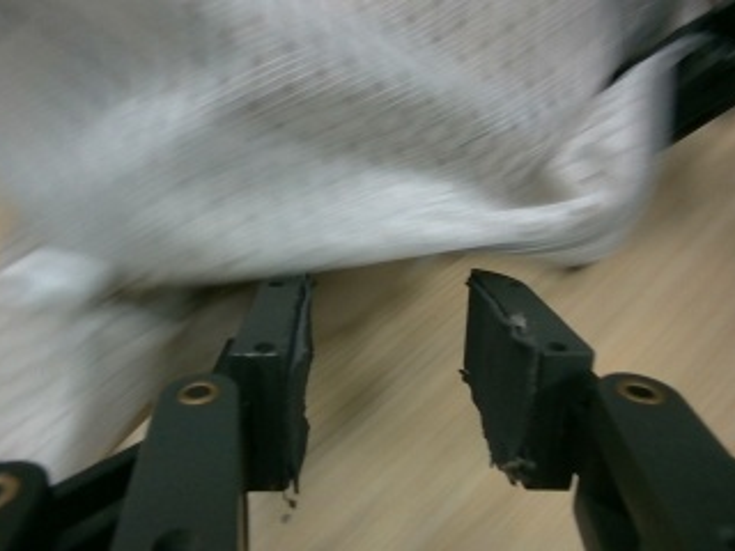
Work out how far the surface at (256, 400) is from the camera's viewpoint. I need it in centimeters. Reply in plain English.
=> Estimated at 7.1 centimetres.
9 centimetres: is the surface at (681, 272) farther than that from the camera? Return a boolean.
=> true
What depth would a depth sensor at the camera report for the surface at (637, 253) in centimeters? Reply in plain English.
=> Roughly 17.9 centimetres.
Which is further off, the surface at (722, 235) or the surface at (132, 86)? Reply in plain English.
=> The surface at (722, 235), it's more distant.
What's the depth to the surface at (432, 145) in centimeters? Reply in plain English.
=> I'd estimate 11.4 centimetres.
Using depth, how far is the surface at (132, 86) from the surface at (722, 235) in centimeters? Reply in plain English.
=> The distance is about 20.3 centimetres.
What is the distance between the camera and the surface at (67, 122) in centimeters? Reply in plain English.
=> About 9.7 centimetres.
